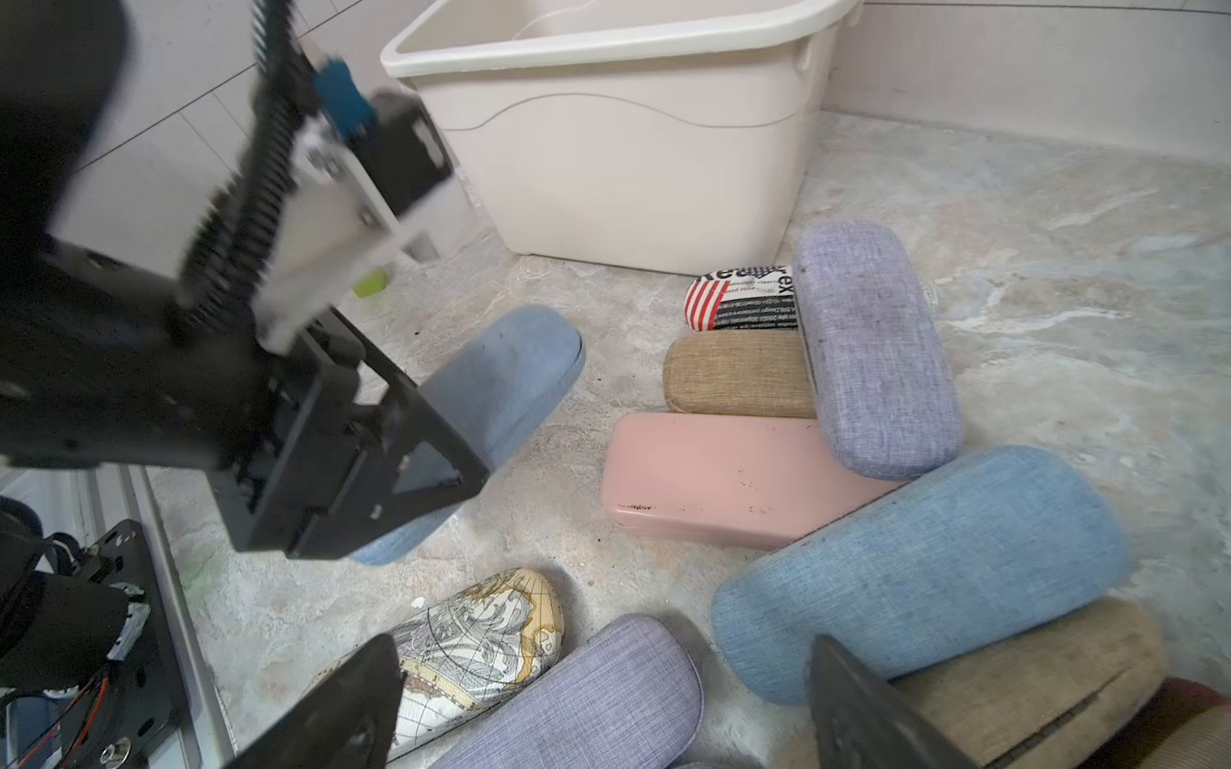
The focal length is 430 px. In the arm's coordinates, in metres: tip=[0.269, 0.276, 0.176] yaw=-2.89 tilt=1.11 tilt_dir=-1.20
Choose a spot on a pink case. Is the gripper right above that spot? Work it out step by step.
Pink case: pixel (720, 479)
Where the gripper would land: (667, 707)
Error right in the image ≈ 0.040 m
Error up in the image ≈ 0.101 m
Image right, in the arm's axes = (cos(yaw), sin(yaw)) = (cos(-2.89), sin(-2.89)) = (-0.969, -0.249)
Image up, in the arm's axes = (-sin(yaw), cos(yaw)) = (0.249, -0.969)
Move = error right × image right + error up × image up = 0.040 × (-0.969, -0.249) + 0.101 × (0.249, -0.969) = (-0.014, -0.108) m
Goal = tip + move = (0.269, 0.276) + (-0.014, -0.108) = (0.255, 0.168) m
Length of the move = √((-0.014)² + (-0.108)²) = 0.109 m
Lined up (within 0.02 m)? 0.109 ≥ 0.02, so no
